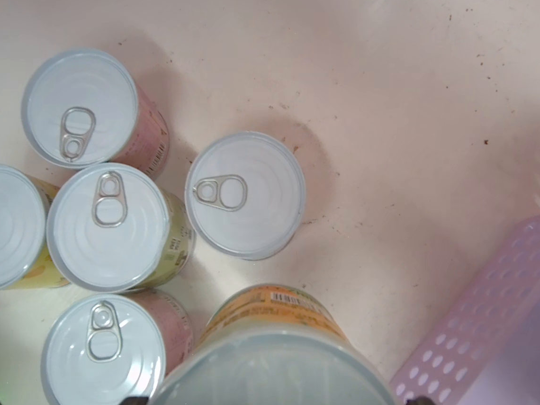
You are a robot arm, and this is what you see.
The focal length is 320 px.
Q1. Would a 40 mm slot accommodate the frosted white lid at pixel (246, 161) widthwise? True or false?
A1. false

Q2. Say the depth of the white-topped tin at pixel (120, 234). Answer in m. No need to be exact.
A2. about 0.19 m

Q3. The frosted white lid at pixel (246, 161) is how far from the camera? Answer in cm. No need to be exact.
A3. about 20 cm

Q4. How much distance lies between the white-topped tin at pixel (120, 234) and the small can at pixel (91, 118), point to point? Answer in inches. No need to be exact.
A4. about 3 in

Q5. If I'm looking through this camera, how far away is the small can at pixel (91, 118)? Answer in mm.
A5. about 202 mm

